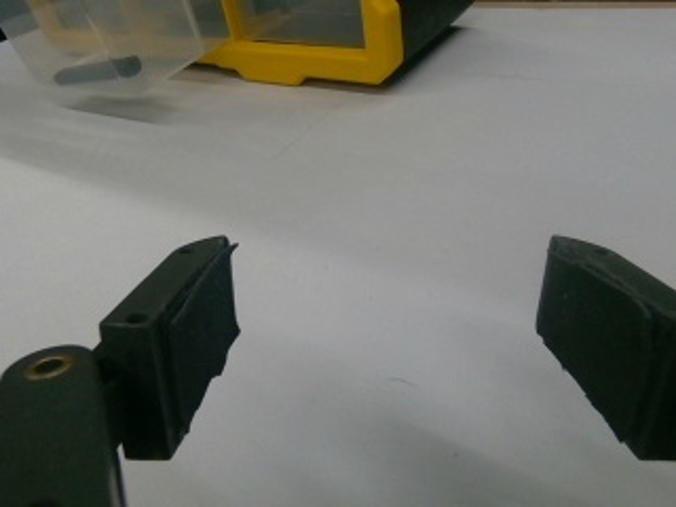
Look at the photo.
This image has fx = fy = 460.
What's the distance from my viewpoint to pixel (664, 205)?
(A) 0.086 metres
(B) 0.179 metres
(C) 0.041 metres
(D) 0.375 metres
B
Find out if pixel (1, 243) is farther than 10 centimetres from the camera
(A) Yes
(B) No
A
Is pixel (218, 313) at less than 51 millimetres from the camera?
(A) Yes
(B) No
B
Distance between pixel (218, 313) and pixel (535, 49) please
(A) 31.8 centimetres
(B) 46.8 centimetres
A
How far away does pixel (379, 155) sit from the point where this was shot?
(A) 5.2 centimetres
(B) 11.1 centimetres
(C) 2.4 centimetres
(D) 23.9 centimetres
D
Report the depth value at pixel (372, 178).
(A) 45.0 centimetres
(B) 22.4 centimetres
B
